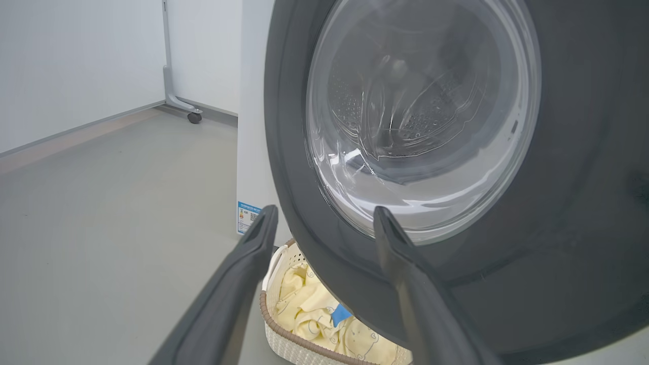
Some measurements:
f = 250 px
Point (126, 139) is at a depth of 0.98 meters.
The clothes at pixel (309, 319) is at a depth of 0.44 meters.
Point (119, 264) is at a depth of 0.55 meters.
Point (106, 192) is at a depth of 0.72 meters.
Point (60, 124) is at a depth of 0.79 meters.
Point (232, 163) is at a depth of 0.97 meters.
